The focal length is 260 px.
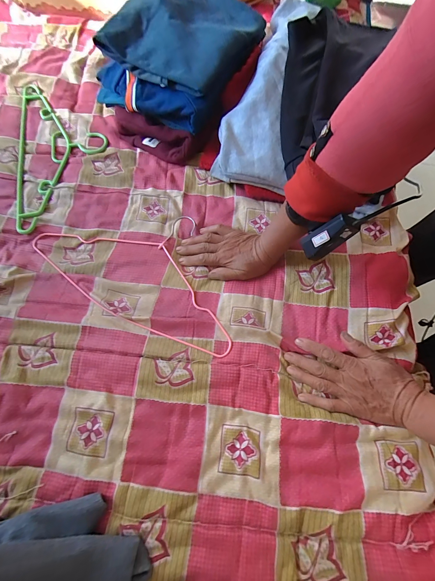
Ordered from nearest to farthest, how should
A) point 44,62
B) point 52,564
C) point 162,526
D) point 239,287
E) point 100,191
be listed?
point 52,564
point 162,526
point 239,287
point 100,191
point 44,62

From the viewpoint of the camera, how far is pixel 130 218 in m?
0.475

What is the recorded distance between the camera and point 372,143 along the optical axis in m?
0.235

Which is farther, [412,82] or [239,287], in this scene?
[239,287]

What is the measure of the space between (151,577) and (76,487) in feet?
0.429

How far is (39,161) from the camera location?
510 mm

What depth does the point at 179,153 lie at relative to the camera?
0.515 m

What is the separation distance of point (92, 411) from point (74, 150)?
0.494 m

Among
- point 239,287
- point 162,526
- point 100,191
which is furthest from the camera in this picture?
point 100,191

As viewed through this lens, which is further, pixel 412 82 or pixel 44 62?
pixel 44 62

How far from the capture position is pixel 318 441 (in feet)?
1.113

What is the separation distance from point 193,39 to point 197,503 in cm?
72.8

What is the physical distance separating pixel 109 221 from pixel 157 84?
262mm

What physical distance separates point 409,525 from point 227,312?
338 mm

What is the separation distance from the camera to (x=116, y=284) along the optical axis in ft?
1.413

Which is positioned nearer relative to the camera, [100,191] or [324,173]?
[324,173]

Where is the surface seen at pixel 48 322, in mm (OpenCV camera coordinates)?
(-262, 49, 402)

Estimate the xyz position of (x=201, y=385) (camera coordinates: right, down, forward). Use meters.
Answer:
(-0.023, 0.136, 0.376)

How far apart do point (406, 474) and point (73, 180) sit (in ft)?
2.291

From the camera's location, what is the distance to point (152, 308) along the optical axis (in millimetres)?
419

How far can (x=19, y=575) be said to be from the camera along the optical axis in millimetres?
237

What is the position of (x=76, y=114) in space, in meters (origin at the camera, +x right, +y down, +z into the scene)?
(-0.305, -0.380, 0.561)

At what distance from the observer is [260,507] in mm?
319
